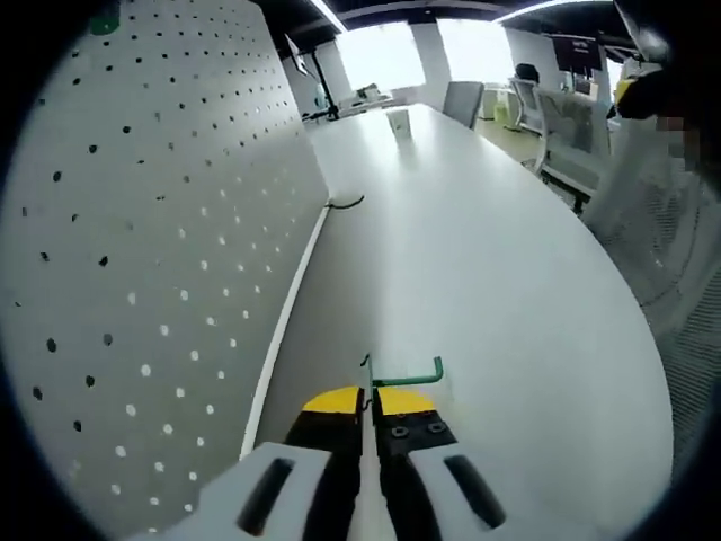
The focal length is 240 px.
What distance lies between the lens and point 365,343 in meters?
0.180

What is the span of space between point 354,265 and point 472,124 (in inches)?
27.14

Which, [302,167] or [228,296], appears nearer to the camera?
[228,296]

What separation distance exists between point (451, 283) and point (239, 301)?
173mm

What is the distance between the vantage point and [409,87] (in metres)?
2.438

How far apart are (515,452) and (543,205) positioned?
0.290 m

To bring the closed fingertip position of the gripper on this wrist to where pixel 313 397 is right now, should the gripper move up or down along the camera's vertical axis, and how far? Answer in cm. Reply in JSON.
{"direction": "down", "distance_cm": 3.8}

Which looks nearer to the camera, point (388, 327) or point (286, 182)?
point (388, 327)

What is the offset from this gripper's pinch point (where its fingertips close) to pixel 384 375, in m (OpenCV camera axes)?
(0.016, 0.019, 0.032)

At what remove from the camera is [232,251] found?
156 mm

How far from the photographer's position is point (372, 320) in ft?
0.635

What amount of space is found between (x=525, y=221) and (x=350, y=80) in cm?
547.7

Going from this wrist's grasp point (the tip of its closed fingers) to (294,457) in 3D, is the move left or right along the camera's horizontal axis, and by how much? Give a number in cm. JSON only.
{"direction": "left", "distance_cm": 1.7}

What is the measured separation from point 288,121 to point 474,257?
10.77 inches

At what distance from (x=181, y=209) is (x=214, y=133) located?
71mm

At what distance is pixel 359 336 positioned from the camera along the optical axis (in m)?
0.186

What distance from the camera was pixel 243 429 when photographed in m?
0.131

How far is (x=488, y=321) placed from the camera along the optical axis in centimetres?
16.3

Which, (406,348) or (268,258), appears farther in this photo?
(268,258)

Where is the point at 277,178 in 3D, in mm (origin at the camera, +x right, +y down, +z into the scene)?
(-92, -102, 225)

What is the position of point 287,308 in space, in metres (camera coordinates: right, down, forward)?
(-0.075, 0.031, 0.222)

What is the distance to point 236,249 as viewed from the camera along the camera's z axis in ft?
0.523

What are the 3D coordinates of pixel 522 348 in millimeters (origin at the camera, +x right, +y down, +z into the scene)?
(112, 52, 138)

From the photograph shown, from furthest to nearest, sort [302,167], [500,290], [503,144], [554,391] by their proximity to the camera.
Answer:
[503,144]
[302,167]
[500,290]
[554,391]

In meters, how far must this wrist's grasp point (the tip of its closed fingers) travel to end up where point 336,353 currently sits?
0.059

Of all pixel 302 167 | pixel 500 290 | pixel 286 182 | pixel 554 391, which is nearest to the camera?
pixel 554 391

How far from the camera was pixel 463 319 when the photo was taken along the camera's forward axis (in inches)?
6.71
